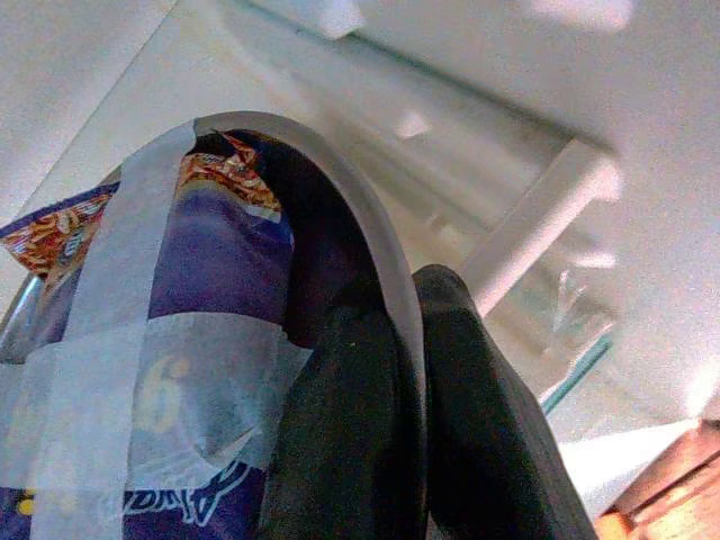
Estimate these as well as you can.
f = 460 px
- camera to the surface at column 282, row 281 distance pls
- 0.106 metres
- How far back from the lens is the surface at column 203, row 299?
- 0.092 metres
- Please give distance of the surface at column 203, row 299 from the surface at column 279, row 273.
- 0.020 metres
- How far is it from the surface at column 151, row 353 over to the surface at column 303, row 161?
- 0.054 metres
- Find the depth of the surface at column 246, row 206.
- 0.110 metres
